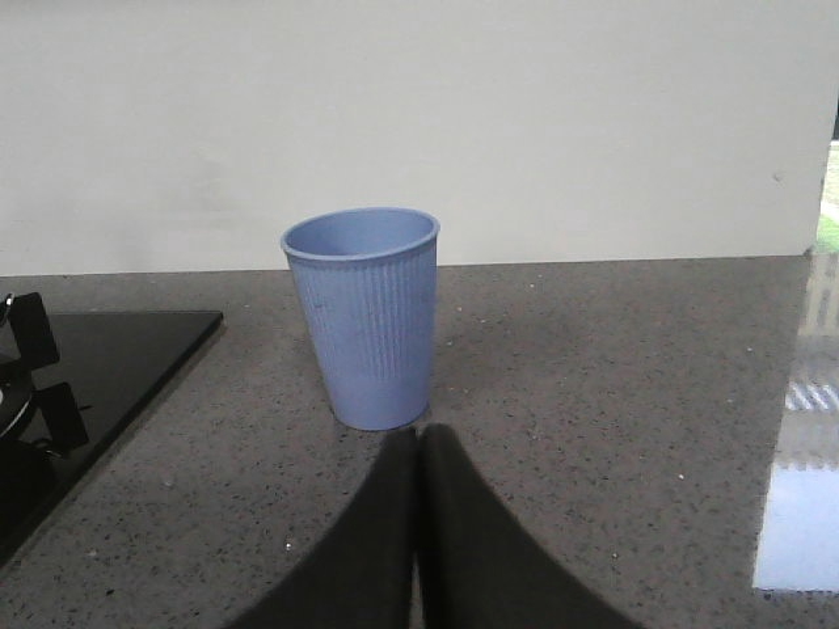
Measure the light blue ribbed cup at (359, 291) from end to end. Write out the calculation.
True span ≈ 12.5 cm
Opposite edges: (359, 209), (359, 427)
Apparent span = 427 − 209 = 218 px
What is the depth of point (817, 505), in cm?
28.1
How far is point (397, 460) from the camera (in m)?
0.098
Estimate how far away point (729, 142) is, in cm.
50.4
